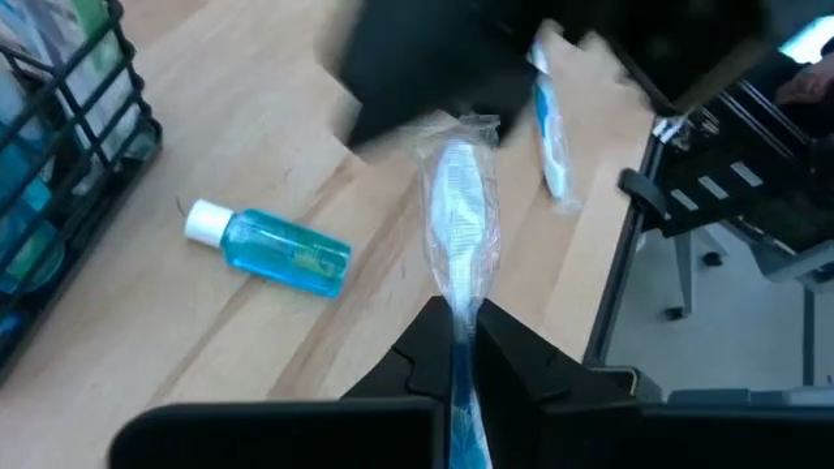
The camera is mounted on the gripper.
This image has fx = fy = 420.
Q1. Along the line the hand is pointing, how far ahead of the fingertips does the white cap lie? Roughly is fine. Not visible? Then just say "not visible".
A1. 5 in

Q2. Find a wrapped toothbrush. Give the pixel, then the depth in inches. Not visible? Then just say "not visible".
A2. 459,248, 4 in

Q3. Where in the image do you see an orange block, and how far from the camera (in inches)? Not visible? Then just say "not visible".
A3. not visible

